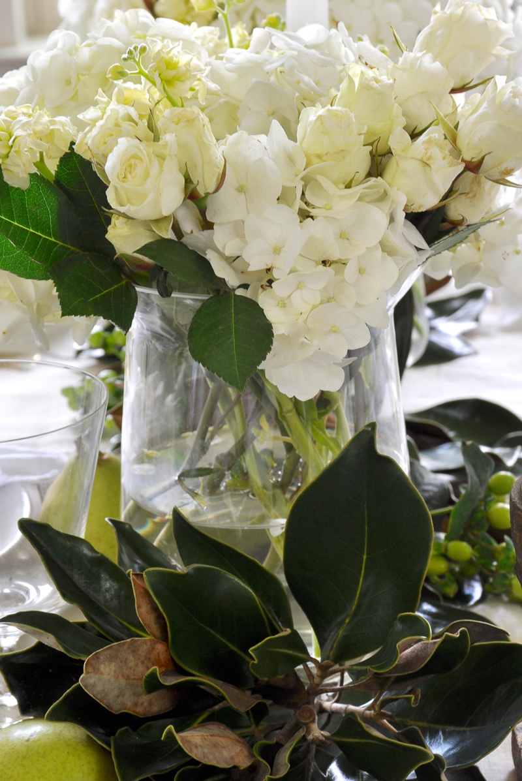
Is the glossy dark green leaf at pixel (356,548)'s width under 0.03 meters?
nope
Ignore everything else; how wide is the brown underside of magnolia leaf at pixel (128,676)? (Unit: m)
The width across the brown underside of magnolia leaf at pixel (128,676) works out to 0.032 meters.
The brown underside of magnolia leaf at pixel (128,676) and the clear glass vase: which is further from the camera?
Depth comparison of the brown underside of magnolia leaf at pixel (128,676) and the clear glass vase: the farther is the clear glass vase.
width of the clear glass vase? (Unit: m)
Edge to edge, the clear glass vase spans 0.150 meters.
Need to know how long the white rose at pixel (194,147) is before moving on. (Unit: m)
Along its longest axis, the white rose at pixel (194,147) measures 0.038 meters.
